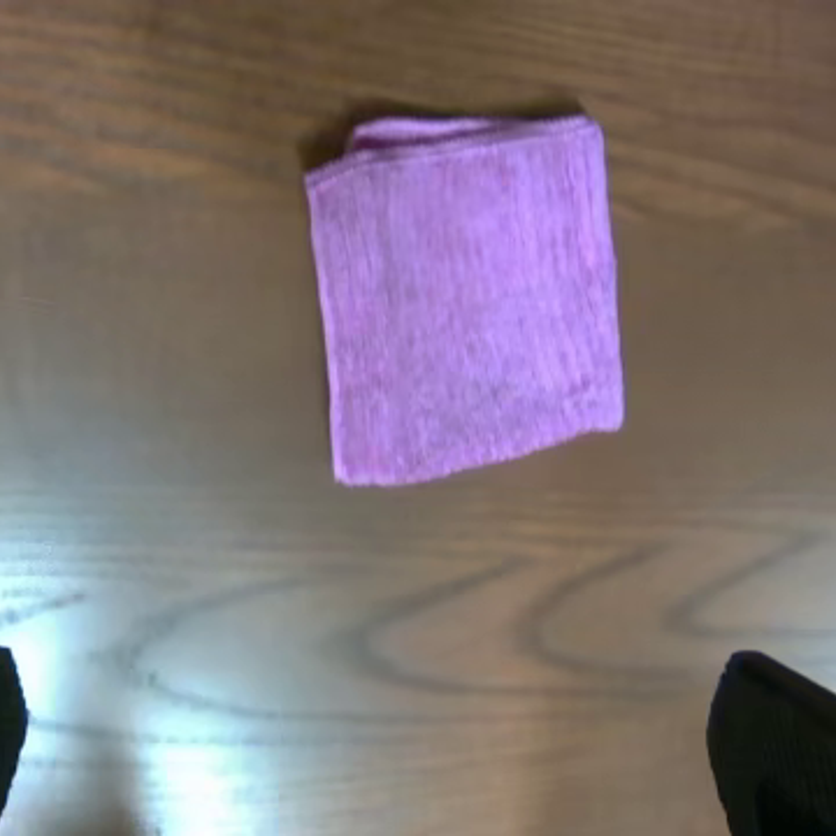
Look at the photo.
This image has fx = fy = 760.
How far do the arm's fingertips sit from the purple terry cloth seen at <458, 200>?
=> approx. 28.4 cm
